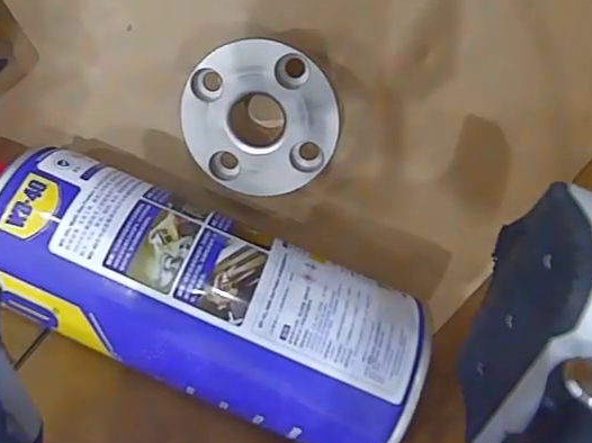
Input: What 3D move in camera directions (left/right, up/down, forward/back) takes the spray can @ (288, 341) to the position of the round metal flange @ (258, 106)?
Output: 0.9 cm left, 7.9 cm up, 2.4 cm forward
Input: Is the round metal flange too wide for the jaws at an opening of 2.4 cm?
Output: yep
